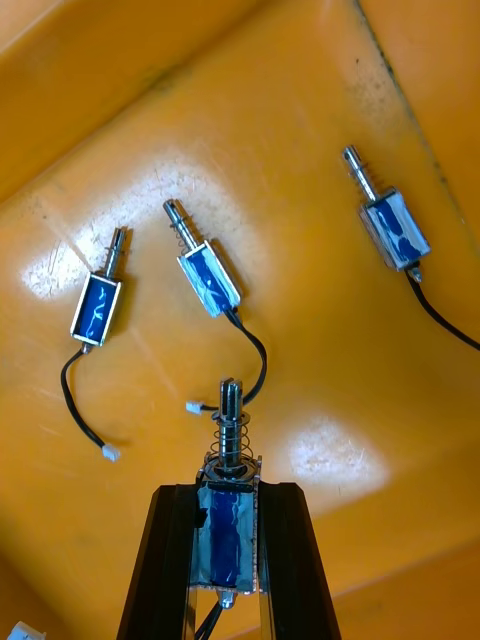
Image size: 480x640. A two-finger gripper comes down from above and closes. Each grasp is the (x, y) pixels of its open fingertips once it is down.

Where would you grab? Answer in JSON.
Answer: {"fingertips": [[340, 237], [425, 190]]}

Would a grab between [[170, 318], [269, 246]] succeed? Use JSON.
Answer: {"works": true}

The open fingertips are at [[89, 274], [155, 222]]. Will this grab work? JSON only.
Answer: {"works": false, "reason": "misses"}

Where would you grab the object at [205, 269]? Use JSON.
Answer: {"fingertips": [[171, 289], [246, 244]]}

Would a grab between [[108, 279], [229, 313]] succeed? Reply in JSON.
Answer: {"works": false, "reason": "finger_hits_object"}

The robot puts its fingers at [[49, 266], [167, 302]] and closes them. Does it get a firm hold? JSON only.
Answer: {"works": true}

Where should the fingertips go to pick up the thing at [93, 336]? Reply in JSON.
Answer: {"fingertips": [[69, 270], [148, 298]]}

